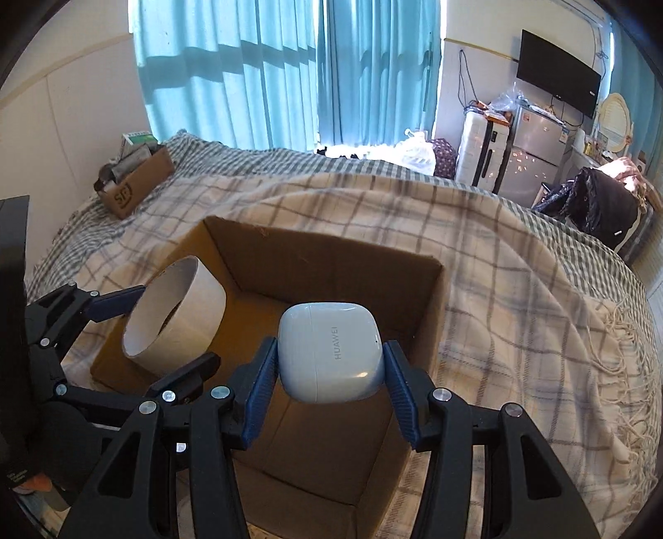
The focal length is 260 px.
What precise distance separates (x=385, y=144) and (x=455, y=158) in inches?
26.87

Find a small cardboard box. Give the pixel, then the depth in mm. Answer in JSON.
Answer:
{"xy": [137, 183], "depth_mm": 459}

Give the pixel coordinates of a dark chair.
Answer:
(601,207)

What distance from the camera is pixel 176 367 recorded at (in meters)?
0.124

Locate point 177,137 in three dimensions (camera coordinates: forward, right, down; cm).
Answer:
(62.6, -49.9, -45.7)

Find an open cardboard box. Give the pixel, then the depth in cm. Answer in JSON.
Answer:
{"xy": [332, 257], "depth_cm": 19.6}

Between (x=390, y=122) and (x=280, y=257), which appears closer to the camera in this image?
(x=280, y=257)

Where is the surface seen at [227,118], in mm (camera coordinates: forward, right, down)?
(960, -488, -749)

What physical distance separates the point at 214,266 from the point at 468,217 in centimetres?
33.3

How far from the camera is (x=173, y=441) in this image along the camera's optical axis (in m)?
0.060

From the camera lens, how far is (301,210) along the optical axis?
1.164 ft

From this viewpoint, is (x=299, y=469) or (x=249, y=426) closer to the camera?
(x=249, y=426)

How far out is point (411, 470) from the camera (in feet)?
0.524

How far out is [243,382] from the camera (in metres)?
0.080

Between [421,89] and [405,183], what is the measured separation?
186.1 centimetres

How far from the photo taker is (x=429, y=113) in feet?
5.317

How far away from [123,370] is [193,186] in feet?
1.374

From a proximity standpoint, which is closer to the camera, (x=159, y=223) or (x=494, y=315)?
(x=494, y=315)

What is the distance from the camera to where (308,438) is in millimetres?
189

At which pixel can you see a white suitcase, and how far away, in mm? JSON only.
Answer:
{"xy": [481, 145], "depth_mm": 1243}

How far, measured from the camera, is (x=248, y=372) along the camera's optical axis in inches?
3.39

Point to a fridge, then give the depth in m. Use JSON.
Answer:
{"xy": [531, 166], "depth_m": 1.180}
